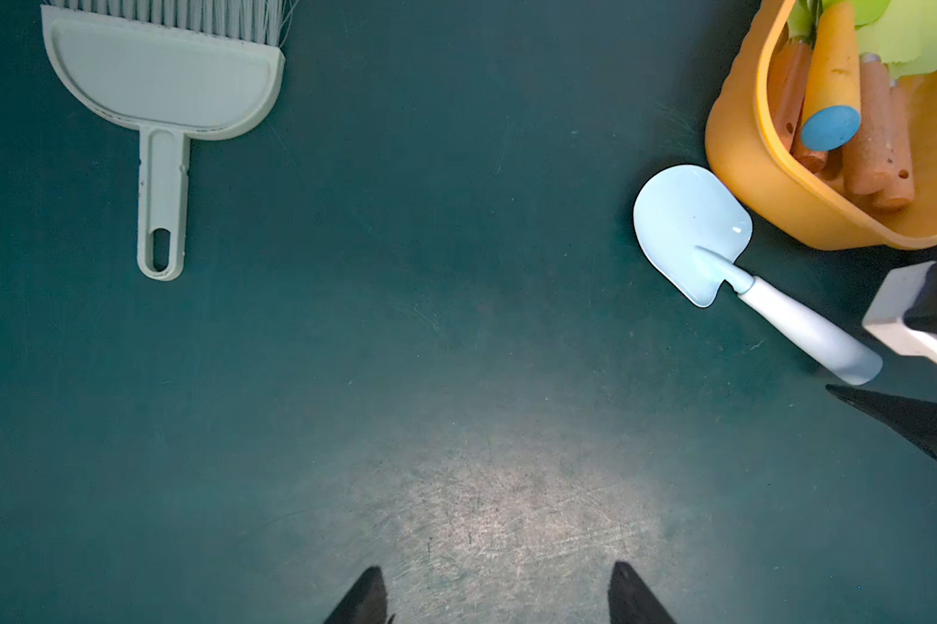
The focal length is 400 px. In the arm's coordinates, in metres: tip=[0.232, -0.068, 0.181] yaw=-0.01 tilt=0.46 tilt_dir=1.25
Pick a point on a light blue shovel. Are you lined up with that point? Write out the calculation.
Light blue shovel: at (693, 231)
Spot straight below the gripper: (459, 407)
Error right in the image ≈ 0.160 m
Error up in the image ≈ 0.111 m
Image right, in the arm's axes = (cos(yaw), sin(yaw)) = (cos(-0.01), sin(-0.01)) = (1.000, -0.010)
Image up, in the arm's axes = (-sin(yaw), cos(yaw)) = (0.010, 1.000)
Move = error right * image right + error up * image up = 0.160 * (1.000, -0.010) + 0.111 * (0.010, 1.000) = (0.161, 0.109) m
Target = tip + move = (0.232, -0.068) + (0.161, 0.109) = (0.393, 0.041) m
Distance to move = sqrt(0.161^2 + 0.109^2) = 0.194 m
Lined up (within 0.02 m)? 0.194 >= 0.02, so no
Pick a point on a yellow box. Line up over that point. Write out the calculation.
Yellow box: at (742, 163)
Spot straight below the gripper: (459, 407)
Error right in the image ≈ 0.176 m
Error up in the image ≈ 0.145 m
Image right, in the arm's axes = (cos(yaw), sin(yaw)) = (cos(-0.01), sin(-0.01)) = (1.000, -0.010)
Image up, in the arm's axes = (-sin(yaw), cos(yaw)) = (0.010, 1.000)
Move = error right * image right + error up * image up = 0.176 * (1.000, -0.010) + 0.145 * (0.010, 1.000) = (0.177, 0.143) m
Target = tip + move = (0.232, -0.068) + (0.177, 0.143) = (0.409, 0.075) m
Distance to move = sqrt(0.177^2 + 0.143^2) = 0.228 m
Lined up to begin with (within 0.02 m)? 0.228 >= 0.02, so no
